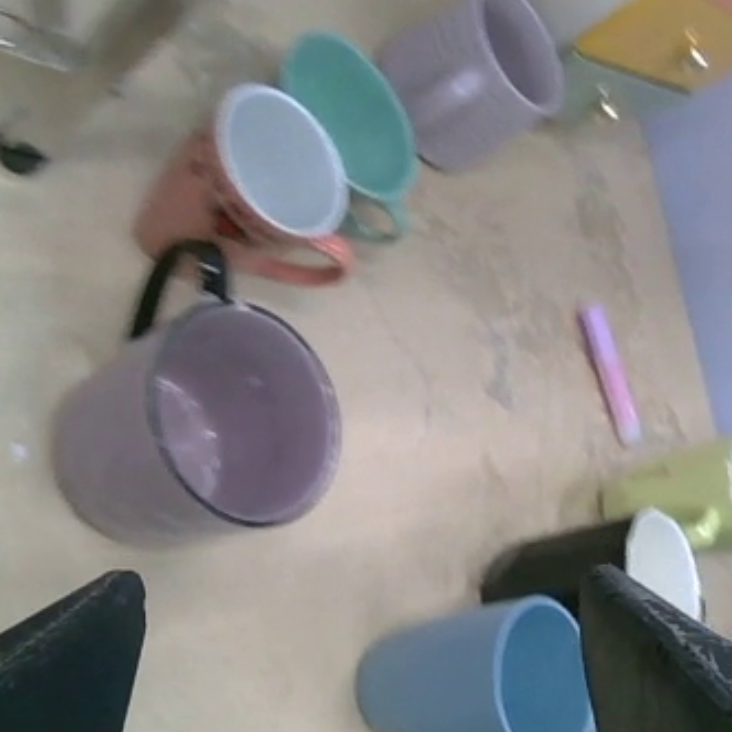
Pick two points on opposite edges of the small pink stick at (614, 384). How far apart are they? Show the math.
Actual size ≈ 11.7 cm
Edges: (589, 307), (633, 441)
Size in pixels = √((633 - 589)² + (441 - 307)²) = 141 px
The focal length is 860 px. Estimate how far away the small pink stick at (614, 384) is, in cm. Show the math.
Depth = focal length × actual size / size in pixels = 860 × 11.7 / 141 = 71.4 cm
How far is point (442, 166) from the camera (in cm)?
60.4
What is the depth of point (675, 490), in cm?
60.9
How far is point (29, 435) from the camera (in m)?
0.355
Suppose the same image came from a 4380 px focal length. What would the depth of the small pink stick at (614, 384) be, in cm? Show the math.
Depth = focal length × actual size / size in pixels = 4380 × 11.7 / 141 = 363.4 cm
